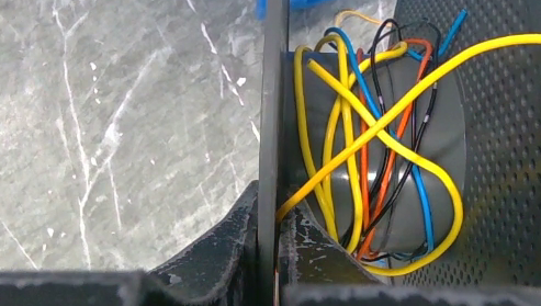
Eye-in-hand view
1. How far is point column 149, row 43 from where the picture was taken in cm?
Approximately 42.4 centimetres.
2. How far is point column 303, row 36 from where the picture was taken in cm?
Approximately 43.9 centimetres.
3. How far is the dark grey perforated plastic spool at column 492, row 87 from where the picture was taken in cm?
Approximately 12.9 centimetres.
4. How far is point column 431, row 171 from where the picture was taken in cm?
Approximately 14.6 centimetres.
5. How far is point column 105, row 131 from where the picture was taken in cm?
Approximately 41.6 centimetres.
